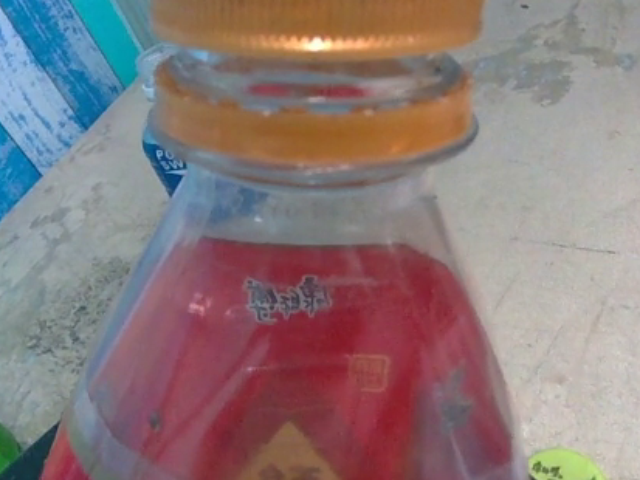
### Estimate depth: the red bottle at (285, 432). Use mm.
55mm, roughly.

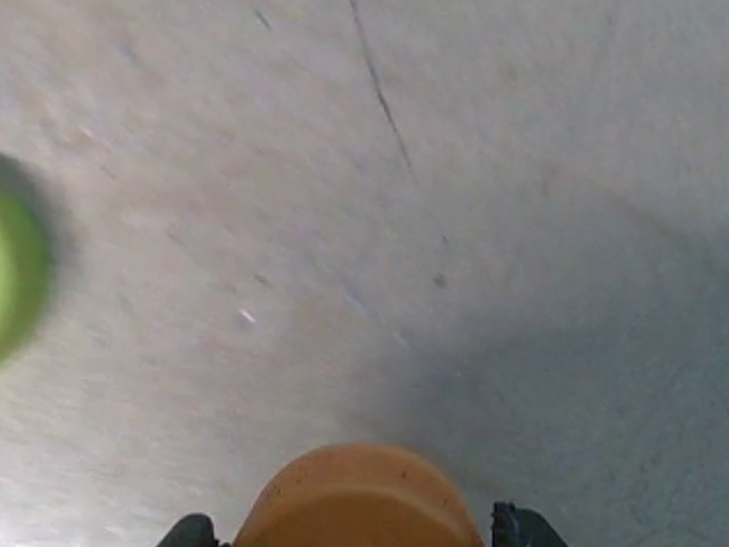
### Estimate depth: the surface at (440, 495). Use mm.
93mm, roughly.

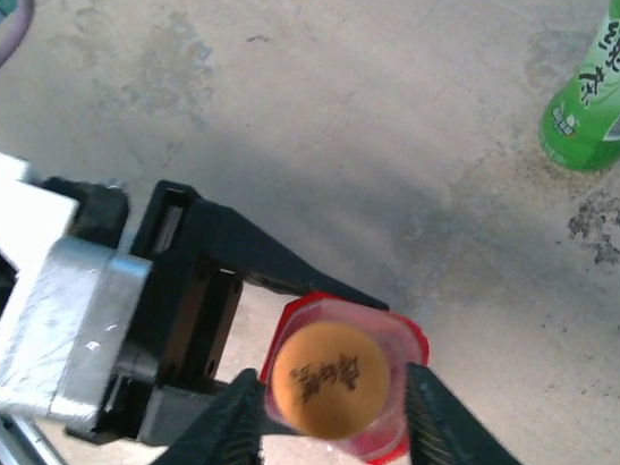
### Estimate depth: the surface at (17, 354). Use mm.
99mm, roughly.

